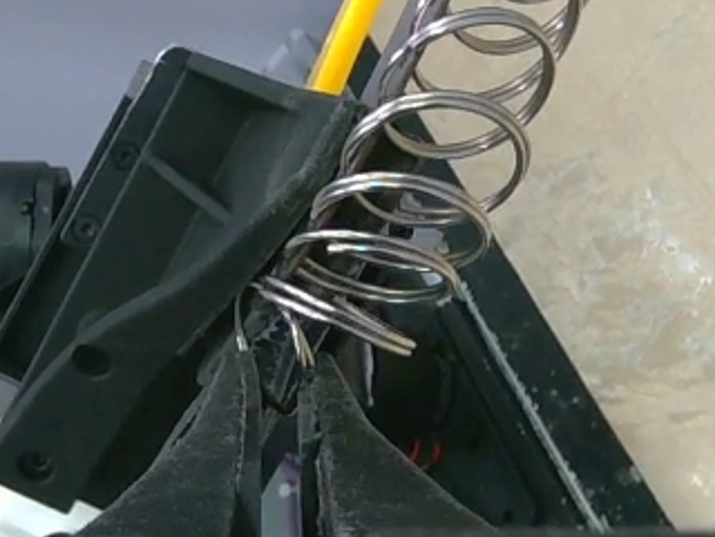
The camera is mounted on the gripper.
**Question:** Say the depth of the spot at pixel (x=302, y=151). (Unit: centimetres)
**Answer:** 15.6

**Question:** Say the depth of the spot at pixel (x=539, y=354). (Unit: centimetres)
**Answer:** 46.0

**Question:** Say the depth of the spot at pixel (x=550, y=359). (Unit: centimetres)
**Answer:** 45.4

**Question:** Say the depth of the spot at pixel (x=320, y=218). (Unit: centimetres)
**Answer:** 14.8

